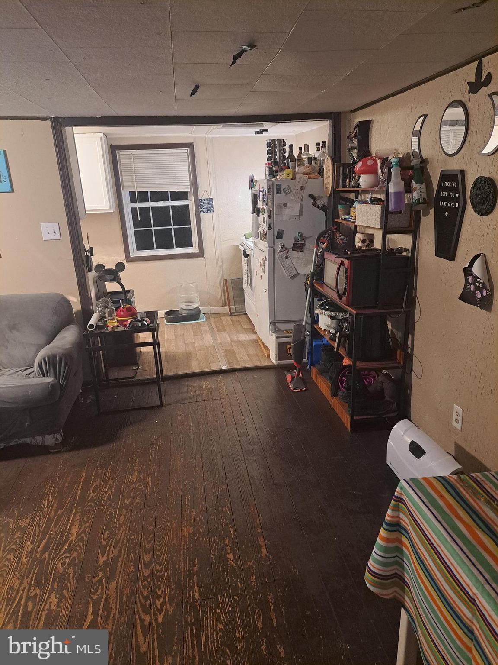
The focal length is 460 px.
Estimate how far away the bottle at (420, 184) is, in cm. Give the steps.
Opposite edges: (417, 158), (419, 209)
Actual span ≈ 26.6 cm
Span in the image = √((419 − 417)² + (209 − 158)²) = 51 px
Depth = focal length × actual span / span in the image = 460 × 26.6 / 51 = 239.9 cm
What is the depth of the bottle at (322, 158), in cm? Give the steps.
Opposite edges: (325, 140), (319, 175)
Actual span ≈ 29.0 cm
Span in the image = √((325 − 319)² + (175 − 140)²) = 36 px
Depth = focal length × actual span / span in the image = 460 × 29.0 / 36 = 370.6 cm
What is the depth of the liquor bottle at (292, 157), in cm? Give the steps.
Opposite edges: (291, 143), (291, 169)
Actual span ≈ 21.5 cm
Span in the image = 169 − 143 = 26 px
Depth = focal length × actual span / span in the image = 460 × 21.5 / 26 = 380.4 cm
